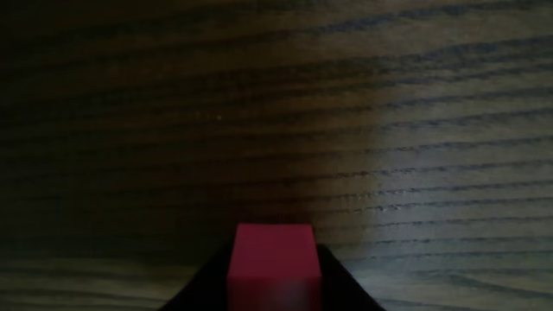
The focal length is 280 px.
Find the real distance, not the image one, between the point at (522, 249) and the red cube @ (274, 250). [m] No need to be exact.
Looks like 0.09 meters.
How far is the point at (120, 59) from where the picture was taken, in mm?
About 81 millimeters.
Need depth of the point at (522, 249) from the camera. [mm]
The point at (522, 249) sits about 101 millimeters away.
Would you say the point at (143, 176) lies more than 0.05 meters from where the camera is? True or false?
true
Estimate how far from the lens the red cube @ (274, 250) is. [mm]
Close to 84 millimeters.
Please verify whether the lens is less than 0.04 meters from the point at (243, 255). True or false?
false
